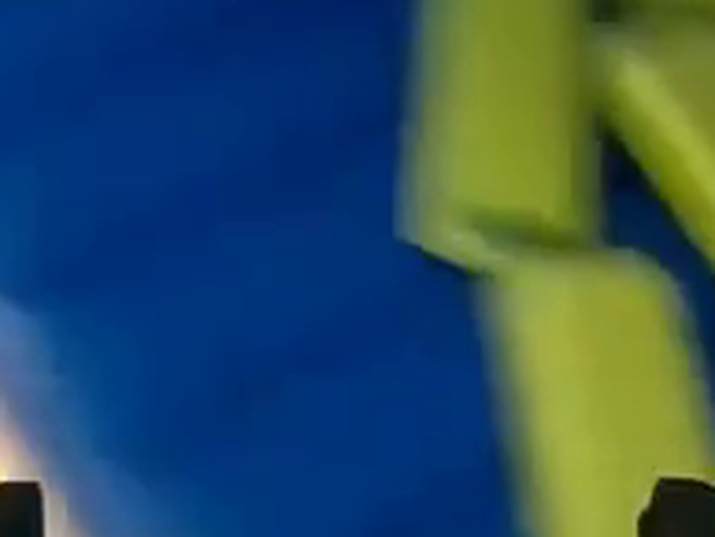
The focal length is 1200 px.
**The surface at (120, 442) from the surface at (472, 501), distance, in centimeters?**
about 5.4 cm

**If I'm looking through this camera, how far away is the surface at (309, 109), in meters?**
about 0.219 m

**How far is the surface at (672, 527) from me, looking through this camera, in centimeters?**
about 10.2 cm

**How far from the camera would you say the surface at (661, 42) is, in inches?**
about 8.8 in

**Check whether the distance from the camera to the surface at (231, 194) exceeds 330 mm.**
nope

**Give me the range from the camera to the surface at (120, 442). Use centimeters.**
about 17.9 cm

